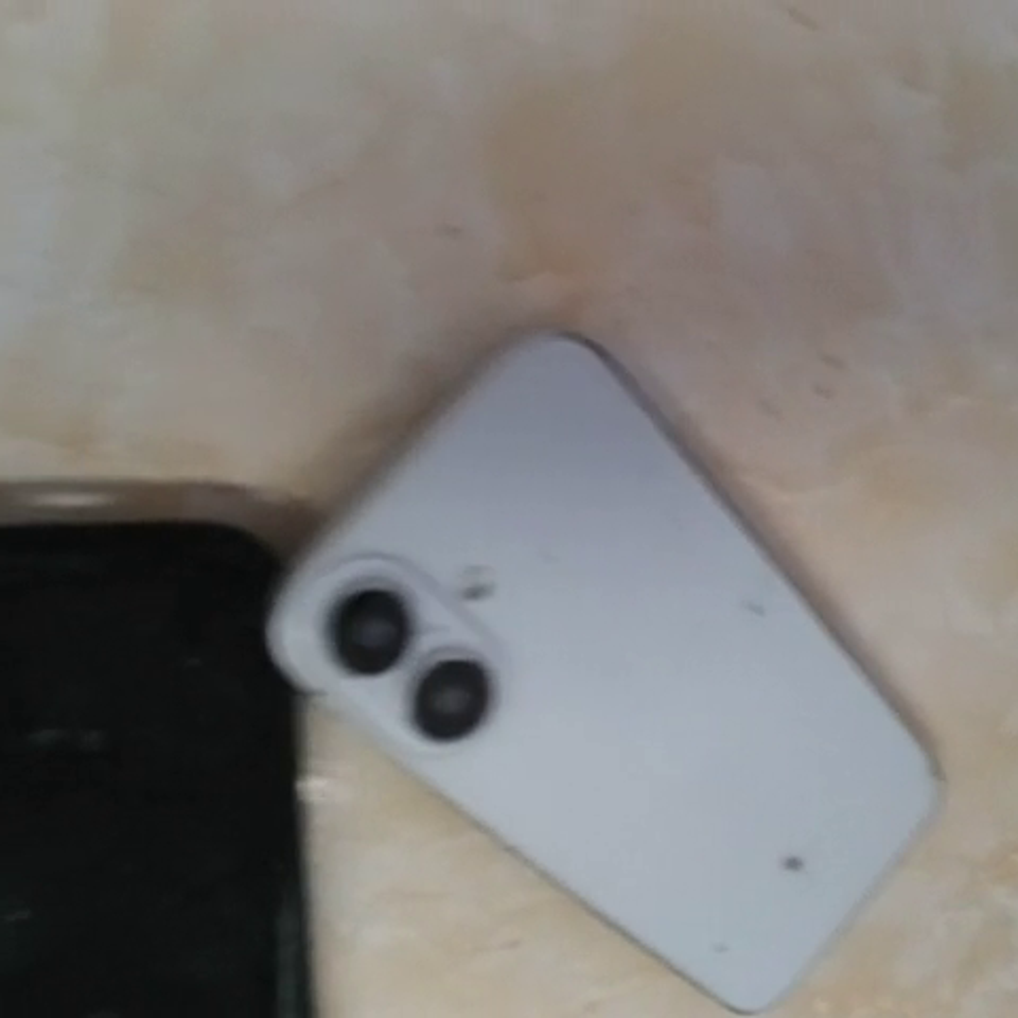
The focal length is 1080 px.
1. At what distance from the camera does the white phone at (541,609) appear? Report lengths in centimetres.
17.6
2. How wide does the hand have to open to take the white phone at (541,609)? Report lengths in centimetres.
6.9
